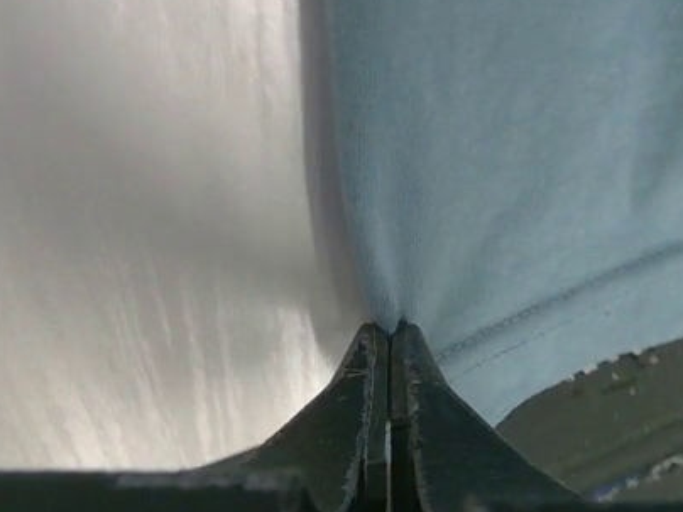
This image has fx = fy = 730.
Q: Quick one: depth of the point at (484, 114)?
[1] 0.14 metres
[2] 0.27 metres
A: 1
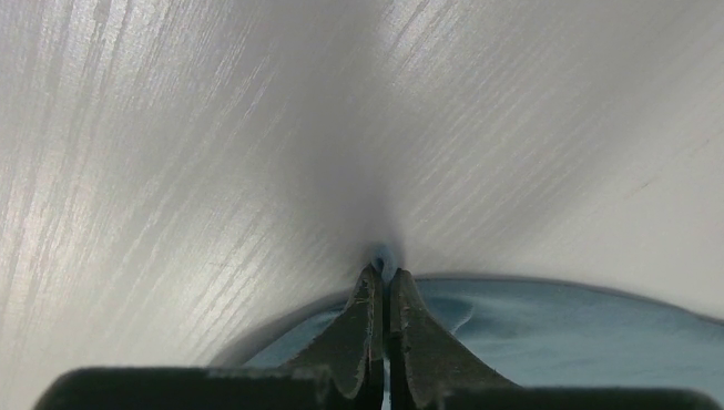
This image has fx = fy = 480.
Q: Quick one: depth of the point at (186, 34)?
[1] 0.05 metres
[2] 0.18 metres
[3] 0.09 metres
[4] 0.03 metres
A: 3
